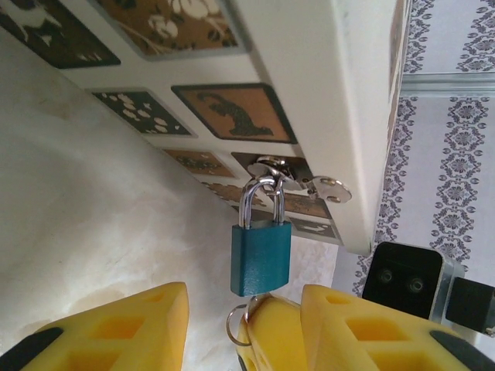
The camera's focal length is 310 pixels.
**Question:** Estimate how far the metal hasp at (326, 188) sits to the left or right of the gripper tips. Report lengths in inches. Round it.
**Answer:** Probably 1 in to the right.

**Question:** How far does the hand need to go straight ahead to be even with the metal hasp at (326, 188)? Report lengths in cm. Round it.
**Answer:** 3 cm.

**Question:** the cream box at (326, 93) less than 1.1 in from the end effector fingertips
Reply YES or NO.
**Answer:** NO

